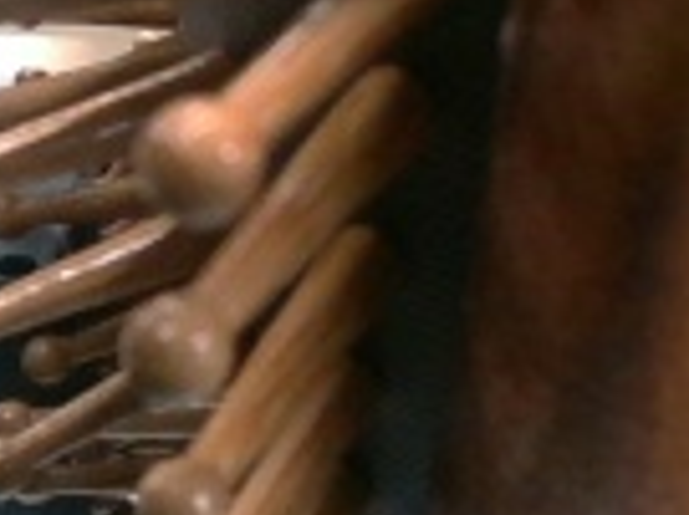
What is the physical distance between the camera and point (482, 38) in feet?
0.190

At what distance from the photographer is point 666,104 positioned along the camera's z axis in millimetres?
49

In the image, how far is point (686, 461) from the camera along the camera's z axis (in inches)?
2.36

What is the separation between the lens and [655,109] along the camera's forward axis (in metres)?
0.049

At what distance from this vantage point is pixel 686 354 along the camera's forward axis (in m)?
0.055

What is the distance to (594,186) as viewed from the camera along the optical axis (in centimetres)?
5.2

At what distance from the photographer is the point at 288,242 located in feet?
0.194

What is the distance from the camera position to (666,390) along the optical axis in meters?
0.057
